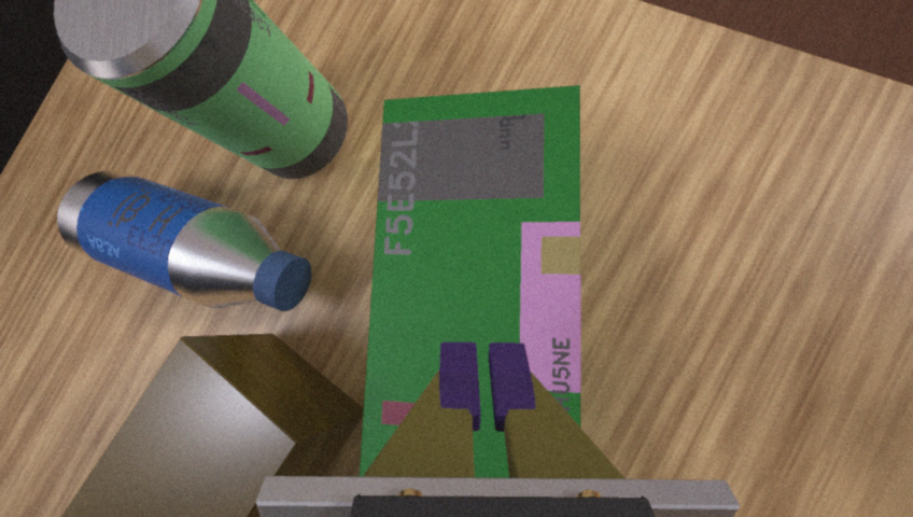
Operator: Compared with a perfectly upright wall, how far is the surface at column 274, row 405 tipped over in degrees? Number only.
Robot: 0
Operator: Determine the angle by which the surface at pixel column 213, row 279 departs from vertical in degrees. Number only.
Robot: 52
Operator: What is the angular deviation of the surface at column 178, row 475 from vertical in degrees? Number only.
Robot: 90
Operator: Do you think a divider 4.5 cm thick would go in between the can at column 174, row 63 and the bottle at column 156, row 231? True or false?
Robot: false
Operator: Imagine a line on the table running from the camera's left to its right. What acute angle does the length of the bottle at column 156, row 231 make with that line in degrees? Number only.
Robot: 19
